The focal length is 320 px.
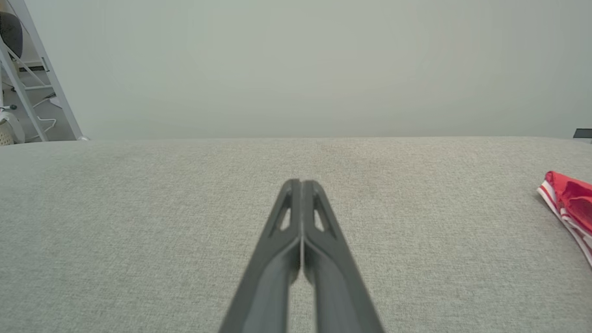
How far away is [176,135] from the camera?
0.724 m

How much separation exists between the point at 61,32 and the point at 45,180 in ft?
1.440

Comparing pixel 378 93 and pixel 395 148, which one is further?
pixel 378 93

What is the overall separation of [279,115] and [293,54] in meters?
0.125

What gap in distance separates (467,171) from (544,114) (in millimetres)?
332

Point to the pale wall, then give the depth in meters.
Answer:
[329,25], 0.538 meters

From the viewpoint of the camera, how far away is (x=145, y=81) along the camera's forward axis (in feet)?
2.187

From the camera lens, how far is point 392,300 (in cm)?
22.1

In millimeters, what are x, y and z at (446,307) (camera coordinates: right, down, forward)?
(100, 94, 215)

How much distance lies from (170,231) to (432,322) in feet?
0.714

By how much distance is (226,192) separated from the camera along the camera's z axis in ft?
1.081

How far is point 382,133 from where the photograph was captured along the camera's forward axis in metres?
0.623

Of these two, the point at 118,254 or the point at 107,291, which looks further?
the point at 118,254

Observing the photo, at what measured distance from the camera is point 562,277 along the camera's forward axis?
0.753 feet

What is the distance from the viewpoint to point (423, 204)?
0.303 meters

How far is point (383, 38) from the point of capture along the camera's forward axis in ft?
1.752

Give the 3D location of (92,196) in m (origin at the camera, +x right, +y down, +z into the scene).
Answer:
(-0.222, 0.032, 0.342)

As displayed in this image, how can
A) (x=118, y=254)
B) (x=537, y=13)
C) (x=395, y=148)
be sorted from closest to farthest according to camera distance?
1. (x=118, y=254)
2. (x=395, y=148)
3. (x=537, y=13)
